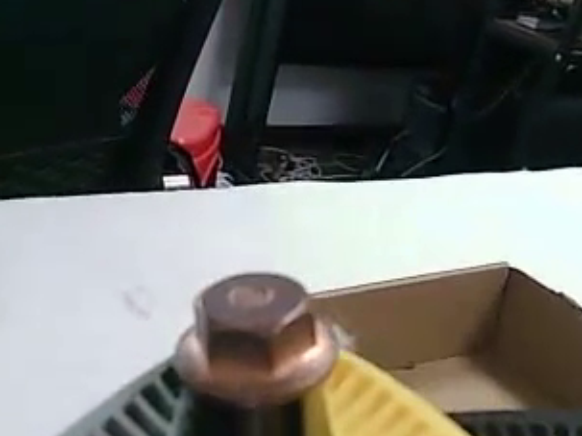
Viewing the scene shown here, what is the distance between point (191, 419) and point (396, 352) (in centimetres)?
35.4

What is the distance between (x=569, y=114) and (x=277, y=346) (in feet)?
6.070

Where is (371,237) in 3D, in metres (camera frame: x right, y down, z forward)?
(0.058, 0.014, 0.622)

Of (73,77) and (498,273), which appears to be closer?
(498,273)

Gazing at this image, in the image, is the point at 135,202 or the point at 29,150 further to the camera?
the point at 29,150

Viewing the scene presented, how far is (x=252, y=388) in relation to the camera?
11.1cm

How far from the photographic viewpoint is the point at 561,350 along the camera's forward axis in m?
0.456

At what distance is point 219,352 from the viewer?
0.365ft

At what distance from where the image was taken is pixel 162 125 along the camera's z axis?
0.882 metres

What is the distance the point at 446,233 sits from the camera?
0.662 metres

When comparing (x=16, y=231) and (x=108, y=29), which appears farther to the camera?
(x=108, y=29)

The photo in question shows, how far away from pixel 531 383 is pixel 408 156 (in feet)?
7.016

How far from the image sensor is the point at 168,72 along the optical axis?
85.5 cm

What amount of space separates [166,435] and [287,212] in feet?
1.742

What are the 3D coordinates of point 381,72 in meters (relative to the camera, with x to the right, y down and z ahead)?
(0.286, -0.462, 2.718)

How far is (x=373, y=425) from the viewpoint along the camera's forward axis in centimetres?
9.5

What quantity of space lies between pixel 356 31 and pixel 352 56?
74 millimetres

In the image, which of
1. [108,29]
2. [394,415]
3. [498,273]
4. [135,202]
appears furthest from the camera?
[108,29]

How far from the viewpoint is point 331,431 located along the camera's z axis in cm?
9.7

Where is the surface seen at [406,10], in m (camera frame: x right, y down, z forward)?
(0.349, -0.628, 2.592)

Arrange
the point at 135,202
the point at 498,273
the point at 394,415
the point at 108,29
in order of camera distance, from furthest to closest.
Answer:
the point at 108,29 > the point at 135,202 > the point at 498,273 > the point at 394,415

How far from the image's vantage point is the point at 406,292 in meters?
0.431
